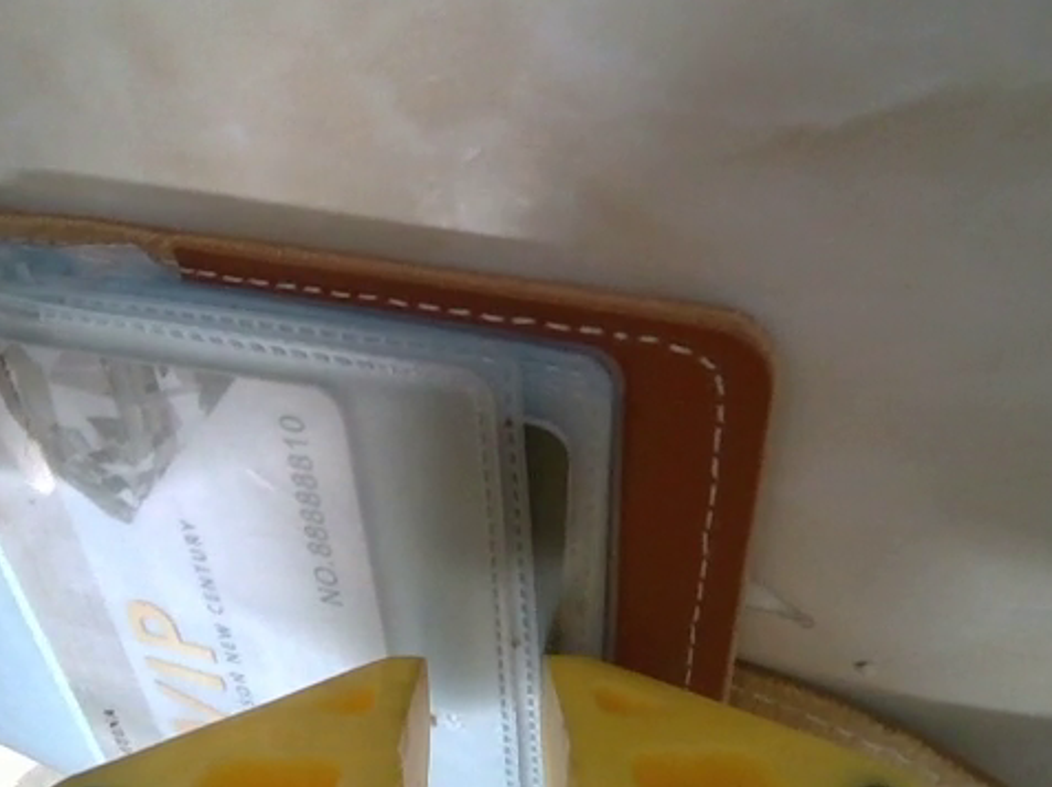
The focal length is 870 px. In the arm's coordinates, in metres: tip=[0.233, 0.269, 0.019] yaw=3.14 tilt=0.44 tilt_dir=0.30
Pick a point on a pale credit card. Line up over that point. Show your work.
Pale credit card: at (175, 514)
Spot straight below the gripper: (491, 687)
Gap right in the picture ≈ -0.038 m
Gap up in the picture ≈ 0.014 m
Picture right, in the arm's axes = (cos(yaw), sin(yaw)) = (cos(3.14), sin(3.14)) = (-1.000, 0.002)
Picture up, in the arm's axes = (-sin(yaw), cos(yaw)) = (-0.002, -1.000)
Move = gap right * picture right + gap up * picture up = -0.038 * (-1.000, 0.002) + 0.014 * (-0.002, -1.000) = (0.038, -0.014) m
Goal = tip + move = (0.233, 0.269) + (0.038, -0.014) = (0.271, 0.255) m
Distance to move = sqrt(0.038^2 + (-0.014)^2) = 0.040 m
Lined up before moving (within 0.02 m)? 0.040 >= 0.02, so no
